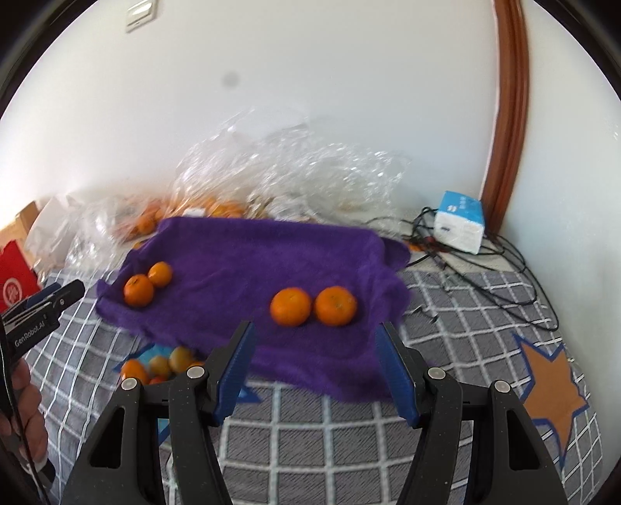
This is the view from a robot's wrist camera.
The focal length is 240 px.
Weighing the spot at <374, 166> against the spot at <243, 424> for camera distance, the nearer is the spot at <243, 424>.
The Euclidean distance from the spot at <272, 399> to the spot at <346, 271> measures 18.2 centimeters.
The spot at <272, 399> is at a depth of 18.3 centimeters.
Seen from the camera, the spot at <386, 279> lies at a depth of 24.4 centimeters.
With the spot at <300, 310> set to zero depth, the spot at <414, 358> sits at -14.9 centimeters.
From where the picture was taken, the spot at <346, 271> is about 30.6 centimeters away.
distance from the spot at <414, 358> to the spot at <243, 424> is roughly 16.0 centimeters
